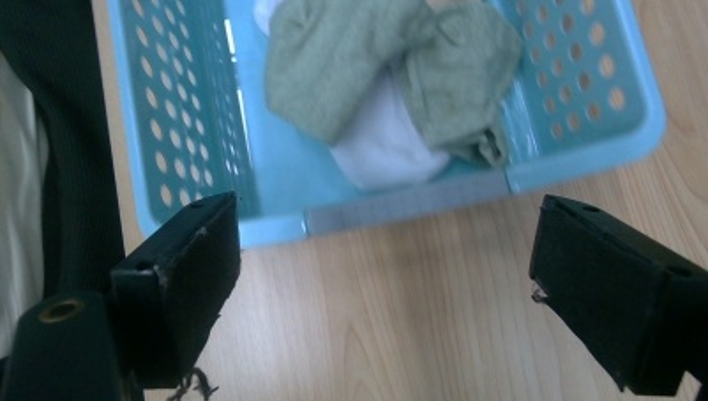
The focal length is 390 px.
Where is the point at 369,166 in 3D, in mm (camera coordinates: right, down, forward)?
(9, -18, 208)

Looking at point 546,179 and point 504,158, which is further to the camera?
point 504,158

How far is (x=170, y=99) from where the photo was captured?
0.186 m

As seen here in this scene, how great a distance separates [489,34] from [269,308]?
0.194 meters

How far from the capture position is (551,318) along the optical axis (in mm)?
223

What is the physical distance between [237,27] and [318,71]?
0.097 meters

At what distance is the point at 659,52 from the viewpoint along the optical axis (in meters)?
0.239

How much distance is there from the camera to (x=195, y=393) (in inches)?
8.73

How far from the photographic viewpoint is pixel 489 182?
0.489ft

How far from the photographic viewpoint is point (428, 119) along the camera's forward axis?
199 millimetres

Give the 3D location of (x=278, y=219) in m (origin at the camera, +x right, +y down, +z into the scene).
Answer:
(-0.029, 0.008, 0.149)

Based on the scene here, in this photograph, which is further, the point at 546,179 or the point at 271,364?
the point at 271,364

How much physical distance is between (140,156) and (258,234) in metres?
0.059

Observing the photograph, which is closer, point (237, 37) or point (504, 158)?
point (504, 158)

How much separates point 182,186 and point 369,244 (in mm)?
108

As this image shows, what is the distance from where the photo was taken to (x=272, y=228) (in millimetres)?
149

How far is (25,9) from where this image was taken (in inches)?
10.14
